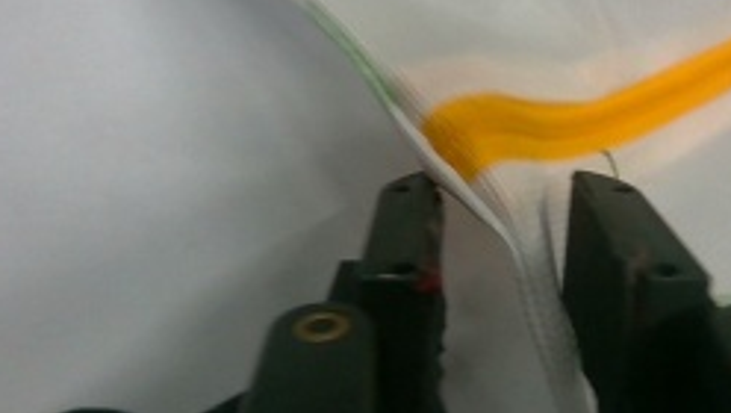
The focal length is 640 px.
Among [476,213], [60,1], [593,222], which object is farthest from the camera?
[60,1]

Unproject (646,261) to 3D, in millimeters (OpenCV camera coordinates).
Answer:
(34, 7, 74)

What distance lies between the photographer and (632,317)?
72 millimetres

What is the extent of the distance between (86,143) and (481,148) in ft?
0.246

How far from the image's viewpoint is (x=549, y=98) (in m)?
0.139

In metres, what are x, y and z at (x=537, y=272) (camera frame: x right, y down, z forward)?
(0.028, 0.011, 0.102)

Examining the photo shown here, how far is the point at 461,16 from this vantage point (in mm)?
149

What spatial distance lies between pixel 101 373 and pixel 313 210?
0.149 feet

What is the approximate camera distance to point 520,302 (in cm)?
10.7

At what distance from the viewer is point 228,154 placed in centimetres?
11.3

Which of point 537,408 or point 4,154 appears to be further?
point 4,154

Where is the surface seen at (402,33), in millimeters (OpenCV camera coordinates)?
(8, -37, 139)

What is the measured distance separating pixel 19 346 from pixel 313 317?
67 mm

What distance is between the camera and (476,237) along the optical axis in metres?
0.115

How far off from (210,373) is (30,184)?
0.051m

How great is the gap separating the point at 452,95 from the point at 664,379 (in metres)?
0.072

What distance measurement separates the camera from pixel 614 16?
16.0 centimetres

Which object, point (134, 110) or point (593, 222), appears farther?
point (134, 110)

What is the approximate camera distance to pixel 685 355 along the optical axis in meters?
0.071

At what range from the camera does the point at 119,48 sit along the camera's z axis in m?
0.136

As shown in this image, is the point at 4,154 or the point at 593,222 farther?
the point at 4,154

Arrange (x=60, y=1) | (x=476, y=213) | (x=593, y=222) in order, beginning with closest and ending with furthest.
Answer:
(x=593, y=222) < (x=476, y=213) < (x=60, y=1)

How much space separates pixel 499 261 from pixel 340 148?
0.116 feet
